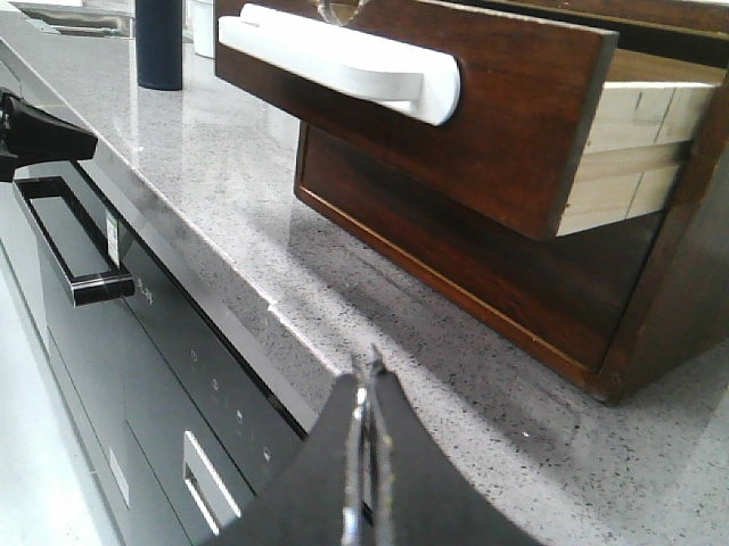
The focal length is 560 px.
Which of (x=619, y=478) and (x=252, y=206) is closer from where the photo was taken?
(x=619, y=478)

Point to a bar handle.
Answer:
[70, 251]

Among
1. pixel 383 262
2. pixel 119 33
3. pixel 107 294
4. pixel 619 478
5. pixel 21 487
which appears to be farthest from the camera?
pixel 119 33

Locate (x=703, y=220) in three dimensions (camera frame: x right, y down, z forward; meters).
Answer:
(0.162, -0.020, 0.272)

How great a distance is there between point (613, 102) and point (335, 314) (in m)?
0.213

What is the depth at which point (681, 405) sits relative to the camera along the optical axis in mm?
331

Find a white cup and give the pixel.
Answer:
(202, 22)

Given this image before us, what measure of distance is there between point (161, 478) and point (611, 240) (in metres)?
0.611

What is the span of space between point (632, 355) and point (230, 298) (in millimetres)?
265

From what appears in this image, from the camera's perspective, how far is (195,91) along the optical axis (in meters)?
0.907

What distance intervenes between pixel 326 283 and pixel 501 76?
0.705 feet

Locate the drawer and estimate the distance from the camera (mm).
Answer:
[500, 102], 225 mm

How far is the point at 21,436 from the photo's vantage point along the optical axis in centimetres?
132.3

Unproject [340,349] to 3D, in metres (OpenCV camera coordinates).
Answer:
(-0.017, 0.052, 0.328)

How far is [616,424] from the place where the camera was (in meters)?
0.305

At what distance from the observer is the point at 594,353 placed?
31.7 cm

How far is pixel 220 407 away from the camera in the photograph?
0.474 metres

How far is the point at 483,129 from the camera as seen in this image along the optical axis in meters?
0.233

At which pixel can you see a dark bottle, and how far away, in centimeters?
[160,41], 83.5 centimeters

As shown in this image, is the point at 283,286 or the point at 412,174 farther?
the point at 283,286

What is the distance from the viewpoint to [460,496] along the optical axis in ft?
0.234
